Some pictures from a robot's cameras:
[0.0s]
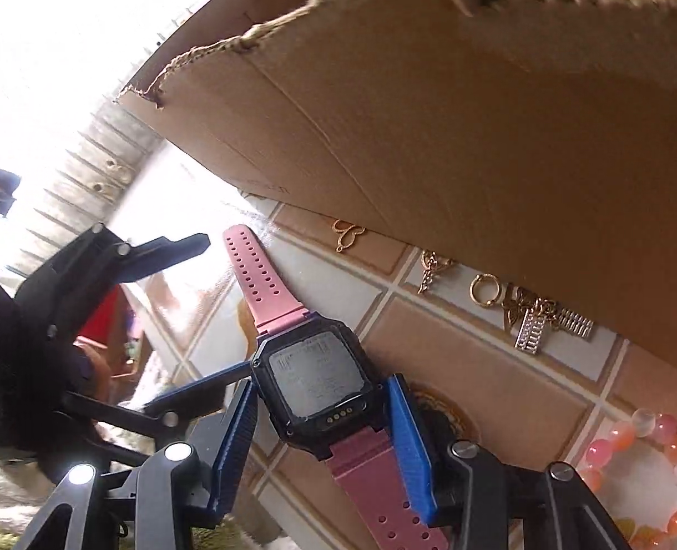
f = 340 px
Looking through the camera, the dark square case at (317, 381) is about 12.6 centimetres away.
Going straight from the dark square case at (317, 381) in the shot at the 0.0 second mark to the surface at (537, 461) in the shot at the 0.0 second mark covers 9.1 centimetres.
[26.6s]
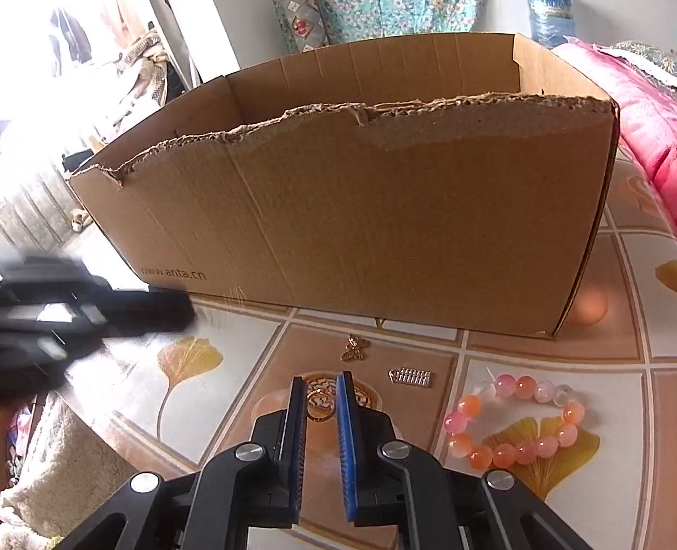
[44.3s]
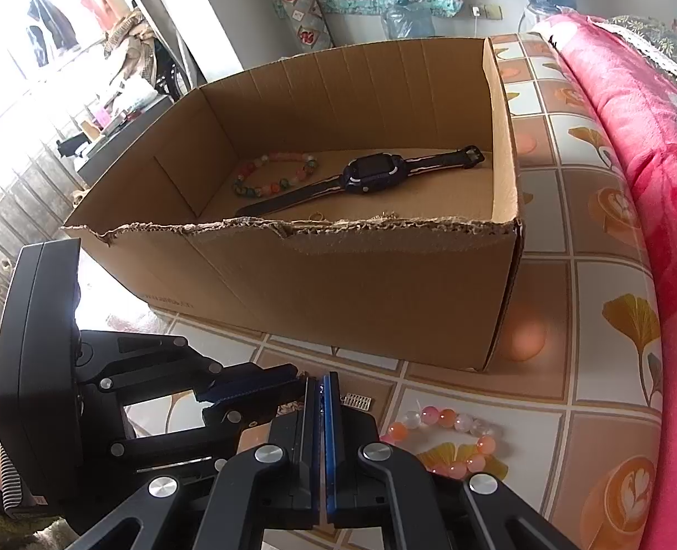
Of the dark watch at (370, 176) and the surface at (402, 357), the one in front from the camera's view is the surface at (402, 357).
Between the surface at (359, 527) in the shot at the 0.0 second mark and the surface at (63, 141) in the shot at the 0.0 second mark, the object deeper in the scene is the surface at (63, 141) in the shot at the 0.0 second mark.
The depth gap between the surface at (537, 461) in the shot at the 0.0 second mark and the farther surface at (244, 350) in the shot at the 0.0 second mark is 9.3 centimetres.
